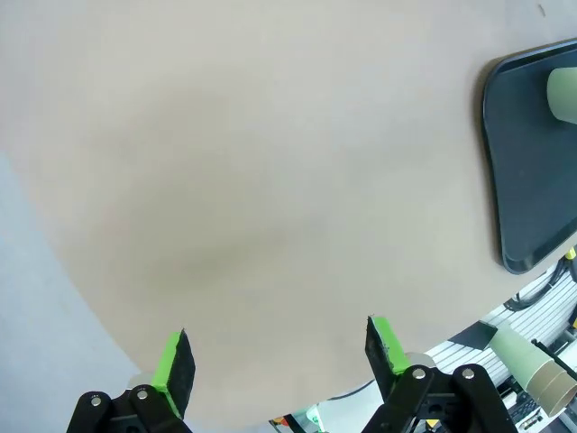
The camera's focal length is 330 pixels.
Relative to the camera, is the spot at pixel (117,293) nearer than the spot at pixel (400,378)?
no
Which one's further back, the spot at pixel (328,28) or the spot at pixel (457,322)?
spot at pixel (457,322)
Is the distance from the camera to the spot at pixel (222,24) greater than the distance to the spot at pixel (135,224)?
no
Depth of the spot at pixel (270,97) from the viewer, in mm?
245
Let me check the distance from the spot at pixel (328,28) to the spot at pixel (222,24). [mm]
85
